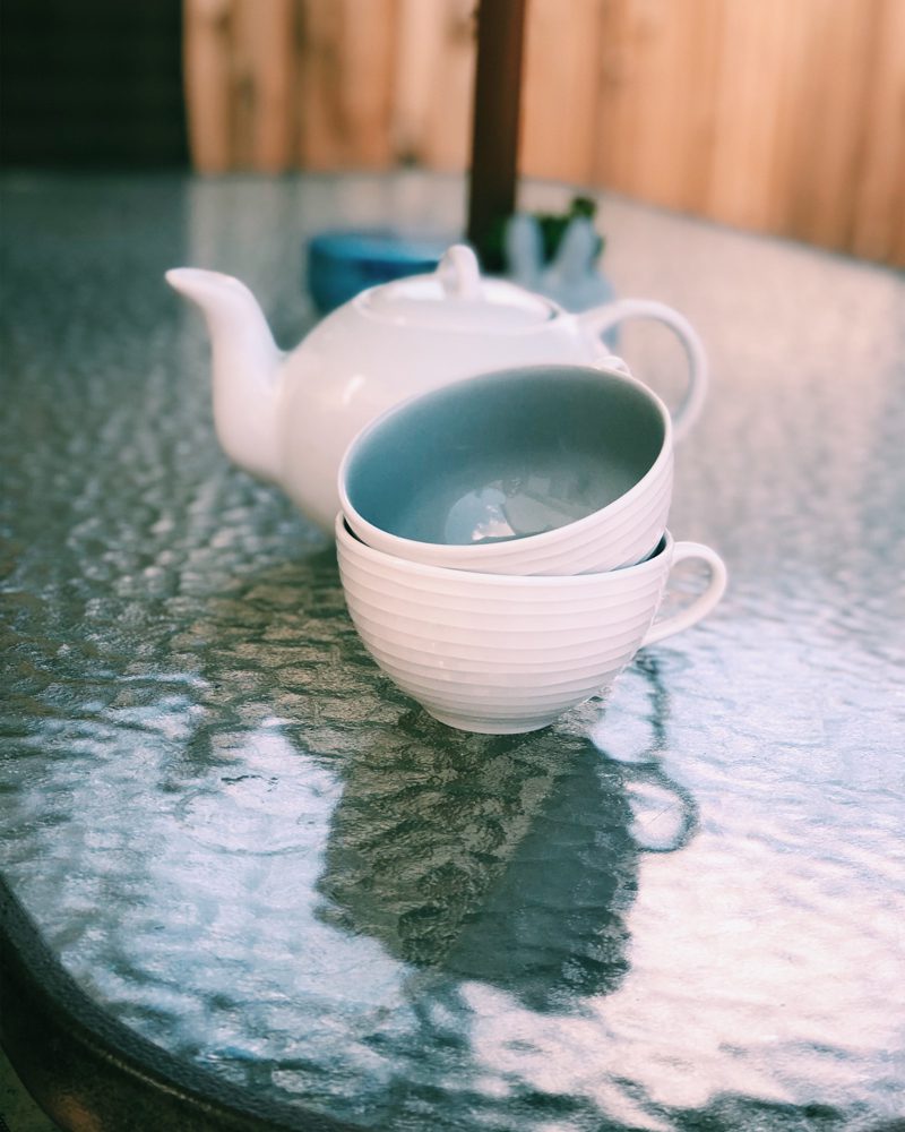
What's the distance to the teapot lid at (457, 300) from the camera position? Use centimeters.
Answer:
Around 88.5 cm.
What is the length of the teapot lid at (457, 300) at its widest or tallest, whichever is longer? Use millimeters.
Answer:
Estimated 86 mm.
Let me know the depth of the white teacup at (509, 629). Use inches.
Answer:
27.3 in, roughly.
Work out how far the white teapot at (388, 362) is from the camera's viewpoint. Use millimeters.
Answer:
That's 875 mm.
